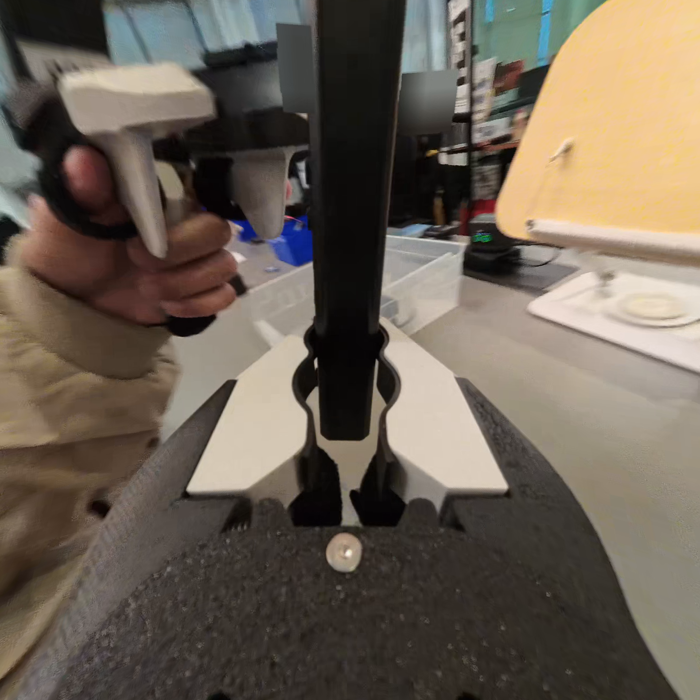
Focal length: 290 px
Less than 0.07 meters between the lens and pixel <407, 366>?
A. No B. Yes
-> A
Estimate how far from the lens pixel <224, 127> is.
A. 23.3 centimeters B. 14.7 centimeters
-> B
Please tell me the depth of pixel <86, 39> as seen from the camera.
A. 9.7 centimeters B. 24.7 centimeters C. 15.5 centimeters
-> C
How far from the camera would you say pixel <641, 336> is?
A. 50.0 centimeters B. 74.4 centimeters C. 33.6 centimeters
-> C
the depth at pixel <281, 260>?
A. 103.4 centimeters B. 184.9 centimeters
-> A
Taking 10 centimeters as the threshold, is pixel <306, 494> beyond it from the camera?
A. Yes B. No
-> A
